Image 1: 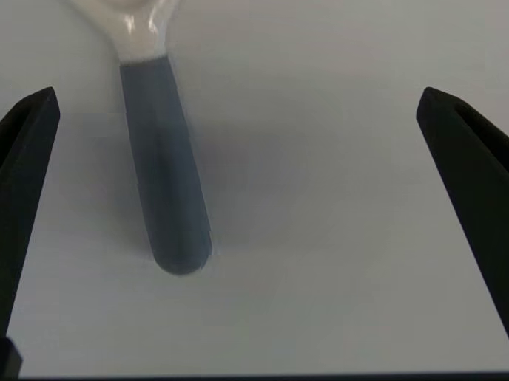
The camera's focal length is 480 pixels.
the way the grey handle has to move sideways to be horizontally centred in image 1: right.
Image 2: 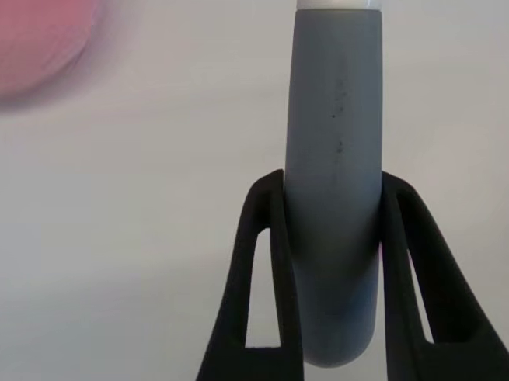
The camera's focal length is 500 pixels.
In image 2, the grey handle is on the right.
